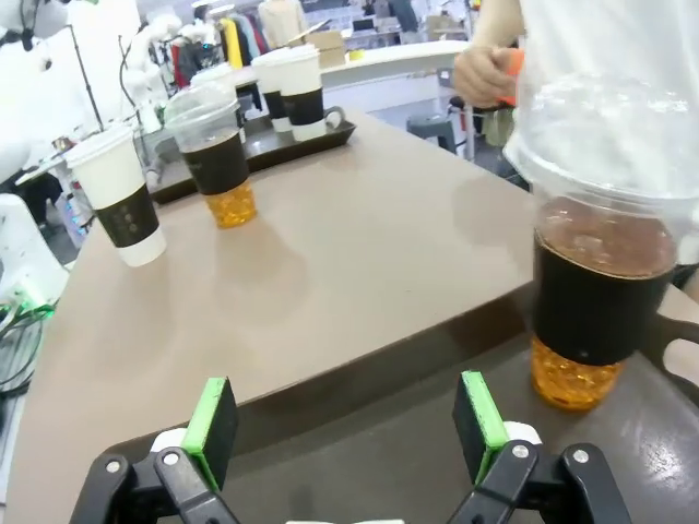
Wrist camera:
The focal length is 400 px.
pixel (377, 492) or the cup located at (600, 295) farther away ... pixel (377, 492)
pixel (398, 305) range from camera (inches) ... 12.4
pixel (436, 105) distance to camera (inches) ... 165.6
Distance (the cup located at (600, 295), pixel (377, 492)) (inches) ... 5.9
